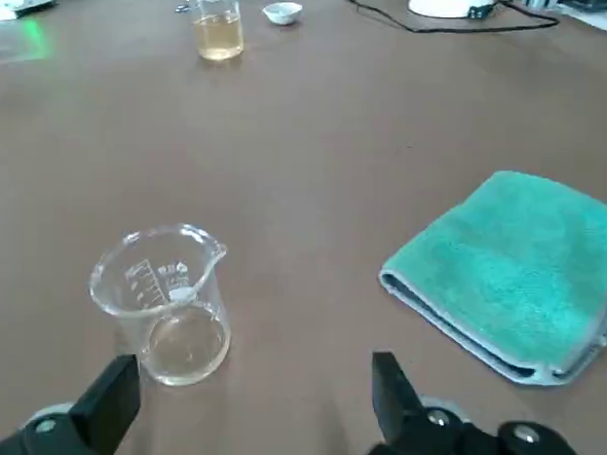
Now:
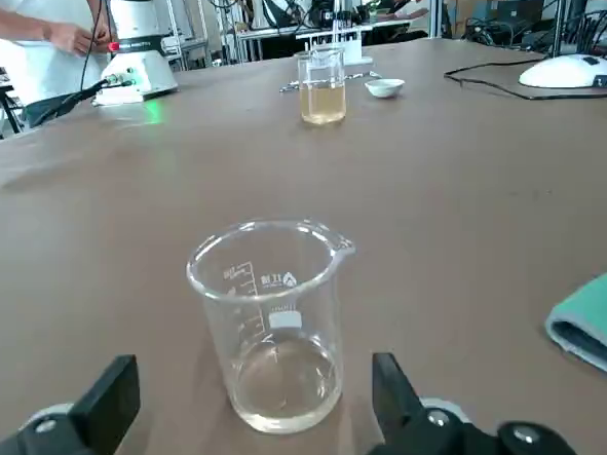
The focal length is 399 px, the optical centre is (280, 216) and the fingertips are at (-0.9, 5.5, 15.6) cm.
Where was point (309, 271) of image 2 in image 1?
[196, 262]
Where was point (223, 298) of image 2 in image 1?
[127, 314]
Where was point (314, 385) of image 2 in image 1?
[209, 343]
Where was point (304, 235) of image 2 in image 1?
[187, 238]
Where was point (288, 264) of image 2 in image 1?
[178, 257]
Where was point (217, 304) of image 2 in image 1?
[123, 318]
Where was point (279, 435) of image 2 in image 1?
[185, 386]
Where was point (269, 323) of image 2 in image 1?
[169, 297]
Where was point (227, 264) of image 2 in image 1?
[126, 267]
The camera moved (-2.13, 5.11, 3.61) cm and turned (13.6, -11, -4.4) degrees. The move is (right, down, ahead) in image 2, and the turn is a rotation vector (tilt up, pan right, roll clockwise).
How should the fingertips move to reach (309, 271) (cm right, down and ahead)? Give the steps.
Same point in image 1: (196, 262)
Lens distortion: small
With the camera's turn undone = (196, 262) rotated by (-13.6, 11, 4.4) degrees = (265, 357)
Parallax in y = 357 − 271 = 86 px
Pixels from centre = 357 − 216 = 141 px
Depth = (focal length × move down − pixels from centre × move ahead) ÷ parallax = (399 × 5.11 − 141 × 3.61) ÷ 86 = (2038.89 − 509.01) ÷ 86 = 1529.88 ÷ 86 = 17.8 cm
Right of the camera = (x − centre x) × depth ÷ focal length = (309 − 280) × 17.8 ÷ 399 = 1.3 cm
Down from the camera = (y − centre y) × depth ÷ focal length = (271 − 216) × 17.8 ÷ 399 = 2.5 cm
From the fingertips = (right, down, depth) − fingertips = (1.3, 2.5, 17.8) − (-0.9, 5.5, 15.6) = (2.2, -3.0, 2.2) cm
Between the fingers? no
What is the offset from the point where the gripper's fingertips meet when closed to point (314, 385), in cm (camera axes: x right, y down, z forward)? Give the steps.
Same point in image 1: (209, 343)
Lens distortion: small
With the camera's turn undone = (209, 343) rotated by (-13.6, 11, 4.4) degrees = (269, 451)
Parallax in y = 451 − 385 = 66 px
Pixels from centre = 451 − 216 = 235 px
Depth = (focal length × move down − pixels from centre × move ahead) ÷ parallax = (399 × 5.11 − 235 × 3.61) ÷ 66 = (2038.89 − 848.35) ÷ 66 = 1190.54 ÷ 66 = 18.0 cm
Right of the camera = (x − centre x) × depth ÷ focal length = (314 − 280) × 18.0 ÷ 399 = 1.5 cm
Down from the camera = (y − centre y) × depth ÷ focal length = (385 − 216) × 18.0 ÷ 399 = 7.6 cm
From the fingertips = (right, down, depth) − fingertips = (1.5, 7.6, 18.0) − (-0.9, 5.5, 15.6) = (2.4, 2.1, 2.4) cm
Between the fingers? no
